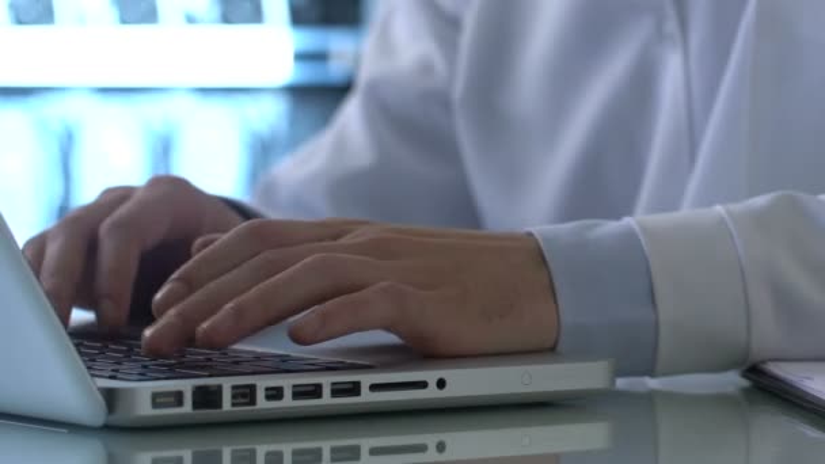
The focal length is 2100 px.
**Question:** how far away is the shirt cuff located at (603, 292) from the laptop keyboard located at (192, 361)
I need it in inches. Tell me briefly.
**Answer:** 8.2 in or so.

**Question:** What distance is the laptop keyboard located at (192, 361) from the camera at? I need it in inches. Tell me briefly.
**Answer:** It's about 35.4 in away.

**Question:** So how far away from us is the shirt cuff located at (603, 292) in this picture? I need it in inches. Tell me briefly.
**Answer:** I'd estimate 39.1 in.

